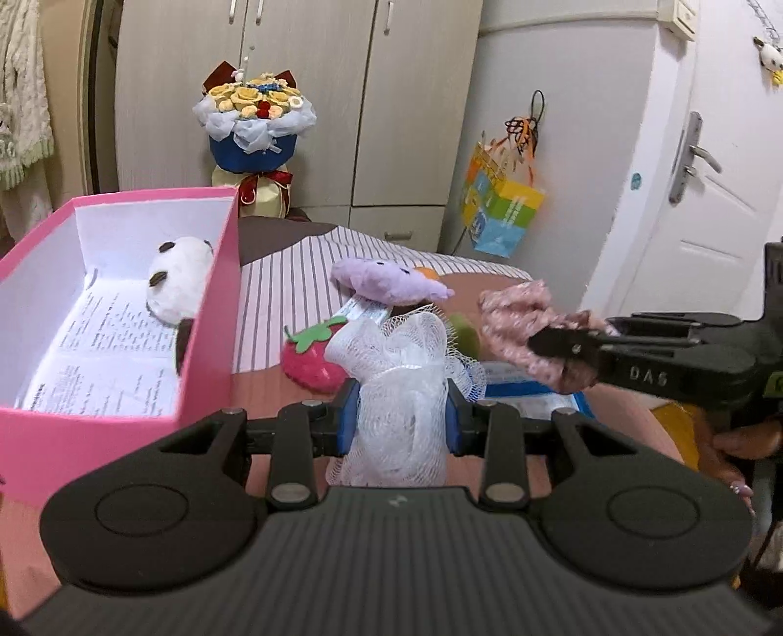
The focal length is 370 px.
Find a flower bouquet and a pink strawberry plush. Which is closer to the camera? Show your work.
Flower bouquet: at (254, 118), depth ≈ 62.6 cm
Pink strawberry plush: at (308, 357), depth ≈ 26.8 cm
Comparison: 26.8 < 62.6
Closer to the camera: pink strawberry plush
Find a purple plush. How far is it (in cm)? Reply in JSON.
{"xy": [386, 279], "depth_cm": 33.2}
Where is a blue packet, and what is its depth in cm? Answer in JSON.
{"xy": [529, 397], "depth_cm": 28.6}
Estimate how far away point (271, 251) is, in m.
0.47
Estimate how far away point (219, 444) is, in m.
0.07
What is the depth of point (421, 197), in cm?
120.4
